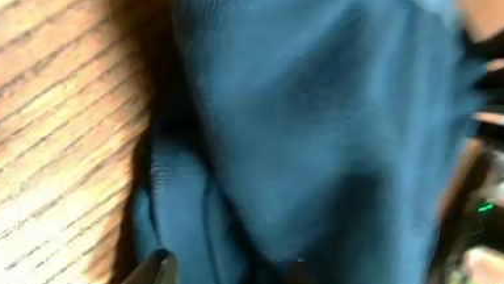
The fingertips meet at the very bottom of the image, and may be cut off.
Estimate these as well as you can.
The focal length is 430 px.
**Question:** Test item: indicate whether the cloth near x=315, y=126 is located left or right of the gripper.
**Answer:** right

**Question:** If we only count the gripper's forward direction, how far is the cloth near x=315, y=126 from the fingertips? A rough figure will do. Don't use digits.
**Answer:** five centimetres

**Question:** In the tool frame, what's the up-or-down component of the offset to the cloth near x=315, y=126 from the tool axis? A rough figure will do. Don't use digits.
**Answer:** up: one centimetre

